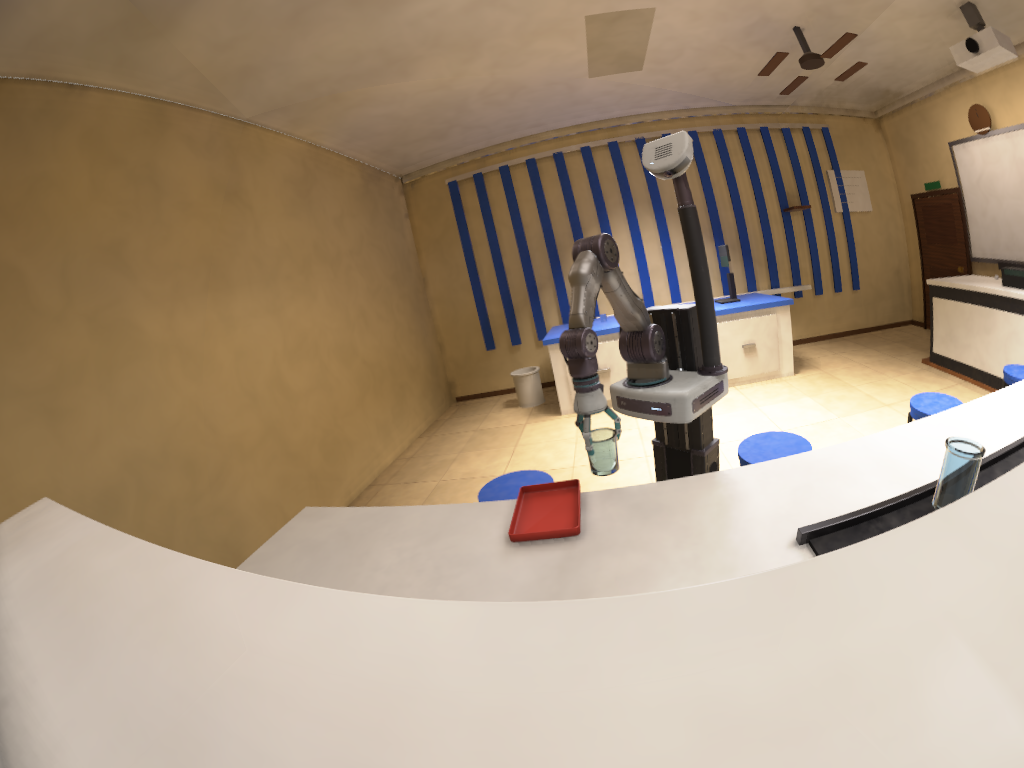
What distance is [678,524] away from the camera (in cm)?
74.3

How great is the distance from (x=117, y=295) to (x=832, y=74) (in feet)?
23.123

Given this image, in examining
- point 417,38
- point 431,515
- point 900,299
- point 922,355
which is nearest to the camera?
point 431,515

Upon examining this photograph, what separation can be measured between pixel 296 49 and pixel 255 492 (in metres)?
3.145

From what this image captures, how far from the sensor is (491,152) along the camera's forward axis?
15.924ft

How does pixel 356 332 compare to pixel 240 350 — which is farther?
pixel 356 332

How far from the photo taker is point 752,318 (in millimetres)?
3647

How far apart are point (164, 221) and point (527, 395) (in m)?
4.239

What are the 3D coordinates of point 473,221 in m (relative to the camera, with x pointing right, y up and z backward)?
(-0.547, 2.308, -5.244)

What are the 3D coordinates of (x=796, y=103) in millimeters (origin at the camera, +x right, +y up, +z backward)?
(4133, 4075, -3597)

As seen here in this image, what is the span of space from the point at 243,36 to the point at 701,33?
3678 millimetres

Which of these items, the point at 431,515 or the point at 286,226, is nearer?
the point at 431,515

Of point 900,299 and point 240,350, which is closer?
point 240,350

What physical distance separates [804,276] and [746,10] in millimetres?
3850

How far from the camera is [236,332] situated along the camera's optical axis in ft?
7.639

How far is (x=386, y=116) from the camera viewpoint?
3.230 meters

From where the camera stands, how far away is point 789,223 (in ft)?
13.977

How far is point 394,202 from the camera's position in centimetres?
499.2

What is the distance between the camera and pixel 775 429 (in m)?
2.746

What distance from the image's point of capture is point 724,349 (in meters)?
3.806

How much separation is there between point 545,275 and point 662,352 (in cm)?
449.2

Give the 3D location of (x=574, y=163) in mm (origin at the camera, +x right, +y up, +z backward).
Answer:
(853, 3011, -4747)

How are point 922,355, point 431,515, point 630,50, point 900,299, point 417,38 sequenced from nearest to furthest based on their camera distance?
1. point 431,515
2. point 417,38
3. point 630,50
4. point 922,355
5. point 900,299
